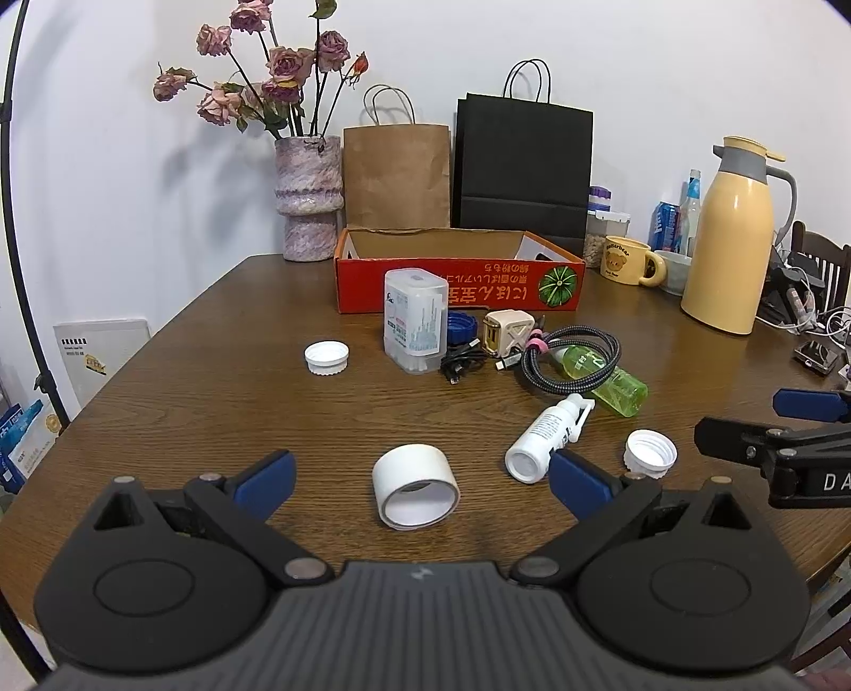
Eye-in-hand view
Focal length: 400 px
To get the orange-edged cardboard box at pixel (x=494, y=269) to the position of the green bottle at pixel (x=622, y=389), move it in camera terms 7.6 cm to the right, 13.5 cm down and 18.1 cm back.
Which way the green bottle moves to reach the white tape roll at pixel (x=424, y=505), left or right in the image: left.
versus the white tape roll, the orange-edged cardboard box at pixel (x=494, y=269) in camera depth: farther
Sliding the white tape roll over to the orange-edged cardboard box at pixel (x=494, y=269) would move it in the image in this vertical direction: up.
